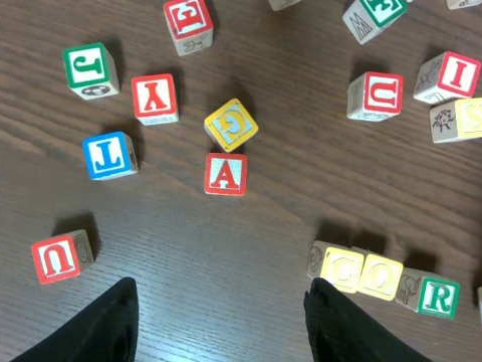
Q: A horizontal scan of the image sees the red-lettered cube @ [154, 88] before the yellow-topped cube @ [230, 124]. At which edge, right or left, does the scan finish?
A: Right.
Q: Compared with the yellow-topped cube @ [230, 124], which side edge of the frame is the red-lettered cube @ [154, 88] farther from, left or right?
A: Right.
